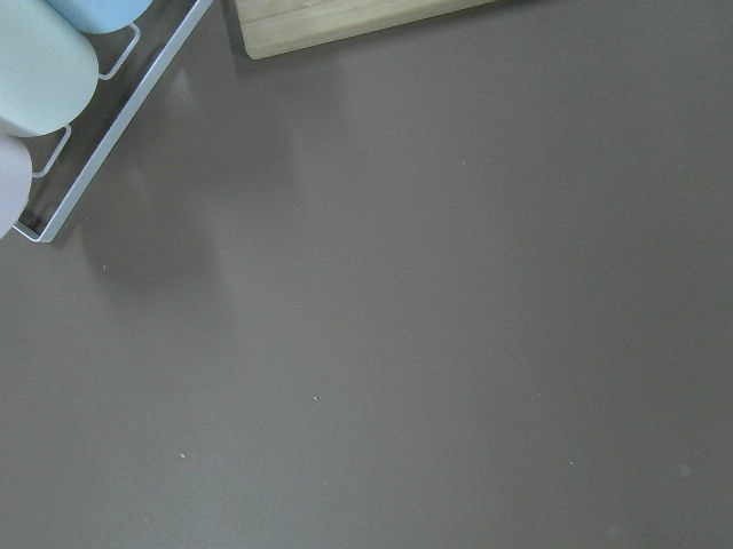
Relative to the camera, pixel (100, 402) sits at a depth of 0.402 metres.
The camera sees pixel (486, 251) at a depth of 0.379 metres.
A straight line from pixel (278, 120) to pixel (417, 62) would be 0.108 metres long.
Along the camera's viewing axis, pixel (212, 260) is 0.393 metres out.
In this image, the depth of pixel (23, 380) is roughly 0.406 metres.
